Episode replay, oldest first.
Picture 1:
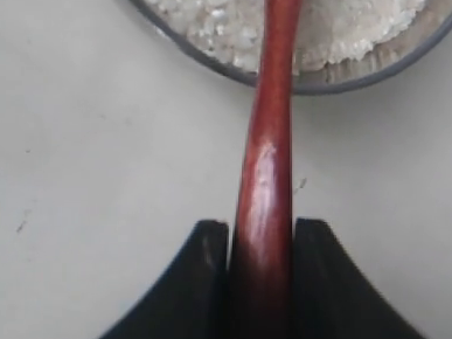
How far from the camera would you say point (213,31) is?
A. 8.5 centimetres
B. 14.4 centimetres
B
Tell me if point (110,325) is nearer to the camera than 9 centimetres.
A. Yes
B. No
B
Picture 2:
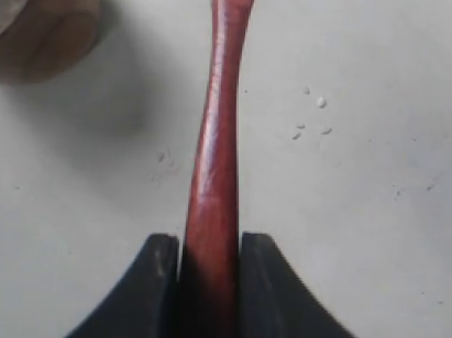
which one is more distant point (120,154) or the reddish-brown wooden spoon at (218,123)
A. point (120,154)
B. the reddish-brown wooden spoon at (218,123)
A
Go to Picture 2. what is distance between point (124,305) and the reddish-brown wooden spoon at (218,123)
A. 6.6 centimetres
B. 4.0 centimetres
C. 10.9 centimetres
B
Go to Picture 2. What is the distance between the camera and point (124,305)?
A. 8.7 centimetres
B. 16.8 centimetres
A
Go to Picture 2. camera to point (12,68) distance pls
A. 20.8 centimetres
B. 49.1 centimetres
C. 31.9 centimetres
A
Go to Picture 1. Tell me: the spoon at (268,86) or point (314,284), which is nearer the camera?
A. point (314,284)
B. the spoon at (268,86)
A
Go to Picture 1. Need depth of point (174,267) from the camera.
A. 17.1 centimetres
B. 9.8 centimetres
B
